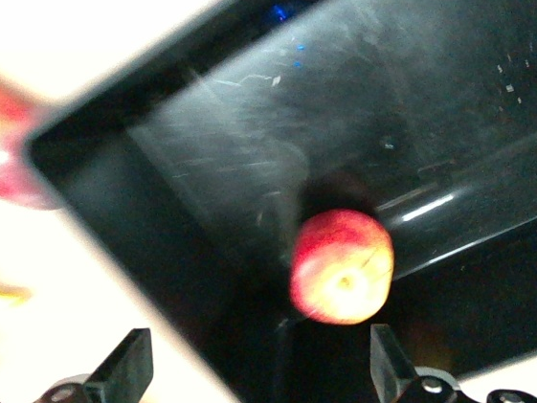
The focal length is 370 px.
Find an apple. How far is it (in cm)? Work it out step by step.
Pixel: (341, 267)
Opposite edges: (332, 323), (351, 210)
Span in the image = √((351 − 332)² + (323 − 210)²) = 115 px
Real span ≈ 7.7 cm
Depth = focal length × real span ÷ span in the image = 370 × 7.7 ÷ 115 = 24.8 cm
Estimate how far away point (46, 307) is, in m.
0.33
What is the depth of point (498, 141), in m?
0.26
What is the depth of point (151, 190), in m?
0.25
